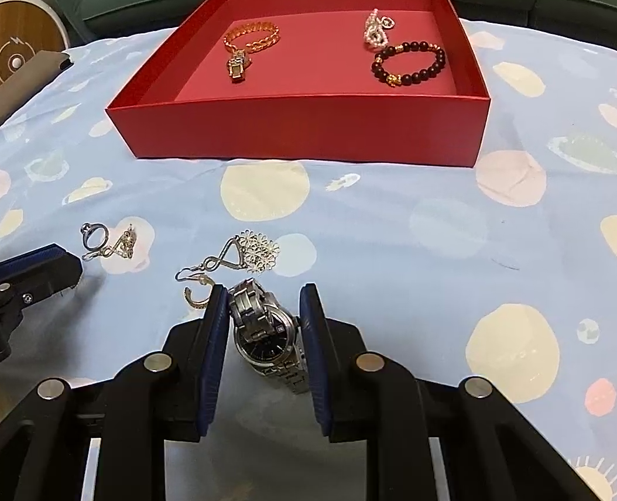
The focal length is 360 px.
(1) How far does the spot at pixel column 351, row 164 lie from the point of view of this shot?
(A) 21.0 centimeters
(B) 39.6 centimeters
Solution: (A)
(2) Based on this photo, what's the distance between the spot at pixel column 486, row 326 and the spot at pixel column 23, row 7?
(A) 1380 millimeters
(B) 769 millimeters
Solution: (A)
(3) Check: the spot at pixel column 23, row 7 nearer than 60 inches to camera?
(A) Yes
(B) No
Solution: (A)
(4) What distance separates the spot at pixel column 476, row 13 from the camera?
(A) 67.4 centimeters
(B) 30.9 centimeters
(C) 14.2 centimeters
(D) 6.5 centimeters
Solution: (A)
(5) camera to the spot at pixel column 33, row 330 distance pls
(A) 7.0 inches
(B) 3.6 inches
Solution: (A)
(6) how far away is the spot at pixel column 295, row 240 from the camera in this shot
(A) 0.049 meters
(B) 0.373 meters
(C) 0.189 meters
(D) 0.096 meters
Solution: (C)
